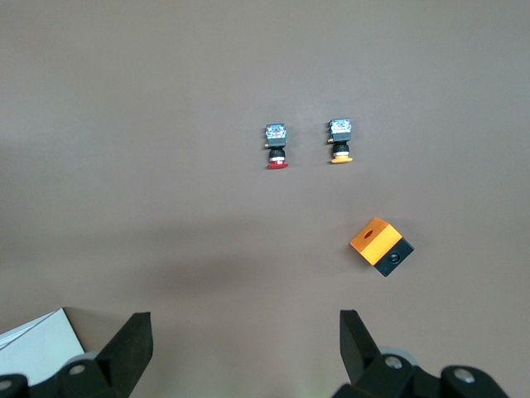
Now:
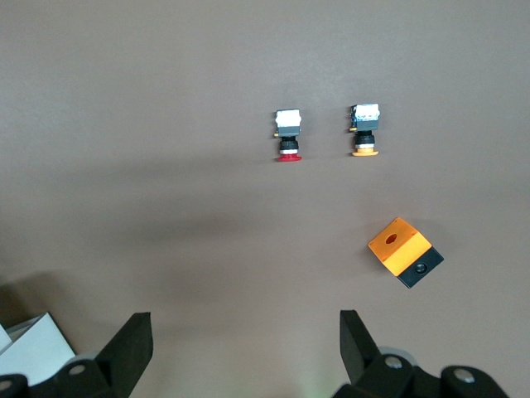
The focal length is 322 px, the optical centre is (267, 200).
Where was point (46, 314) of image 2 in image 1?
[60, 310]
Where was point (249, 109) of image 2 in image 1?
[244, 125]
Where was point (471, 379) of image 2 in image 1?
on the gripper
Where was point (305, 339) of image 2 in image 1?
[297, 335]
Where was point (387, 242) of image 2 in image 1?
[365, 237]
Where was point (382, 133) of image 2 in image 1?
[355, 144]
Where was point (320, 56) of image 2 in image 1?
[301, 83]
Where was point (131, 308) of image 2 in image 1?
[136, 307]
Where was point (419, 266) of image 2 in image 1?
[393, 256]
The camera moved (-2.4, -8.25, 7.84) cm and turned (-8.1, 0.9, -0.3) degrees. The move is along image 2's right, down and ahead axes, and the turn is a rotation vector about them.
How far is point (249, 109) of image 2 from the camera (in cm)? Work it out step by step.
Match in image 1: (244, 125)
Lens distortion: small
With the camera's turn undone = (244, 125) rotated by (8.1, -0.9, 0.3) degrees = (238, 75)
Parallax in y = 75 − 109 = -34 px
Pixels from centre = 75 − 200 = -125 px
Depth = (focal length × move down − pixels from centre × move ahead) ÷ parallax = (322 × (-8.25) − (-125) × 7.84) ÷ (-34) = (-2656.5 − (-980)) ÷ (-34) = -1676.5 ÷ (-34) = 49.3 cm
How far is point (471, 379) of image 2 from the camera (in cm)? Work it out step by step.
Match in image 1: it moves with the camera, so can't triangulate
Depth by eye ≈ 9.2 cm
